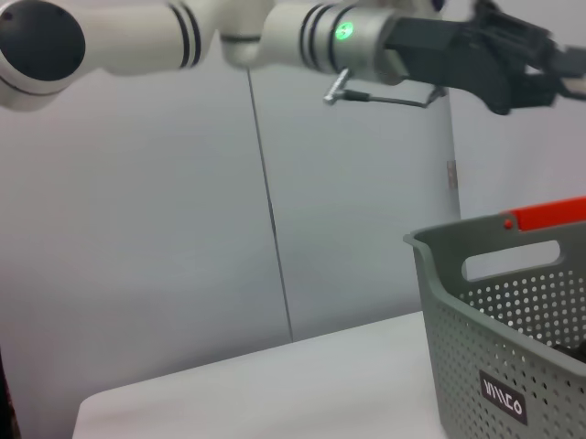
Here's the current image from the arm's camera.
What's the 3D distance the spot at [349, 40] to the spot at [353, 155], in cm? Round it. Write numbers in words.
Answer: Thirty-eight centimetres.
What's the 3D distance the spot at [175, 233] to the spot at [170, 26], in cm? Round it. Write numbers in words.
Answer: Thirty-nine centimetres.
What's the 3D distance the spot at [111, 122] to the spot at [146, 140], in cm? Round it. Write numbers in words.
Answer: Five centimetres.
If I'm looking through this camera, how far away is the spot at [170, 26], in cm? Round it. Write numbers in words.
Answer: Forty-eight centimetres.
